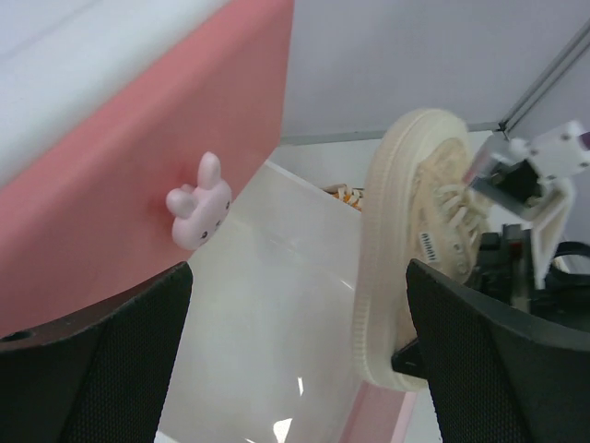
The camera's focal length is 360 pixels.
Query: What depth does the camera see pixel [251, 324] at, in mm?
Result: Estimated at 517 millimeters.
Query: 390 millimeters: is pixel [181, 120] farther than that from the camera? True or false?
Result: false
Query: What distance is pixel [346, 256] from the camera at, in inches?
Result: 20.3 inches.
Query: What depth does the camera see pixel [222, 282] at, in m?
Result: 0.531 meters.
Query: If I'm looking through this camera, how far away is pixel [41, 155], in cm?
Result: The depth is 15.3 centimeters.
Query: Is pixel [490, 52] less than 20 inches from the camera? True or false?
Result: false
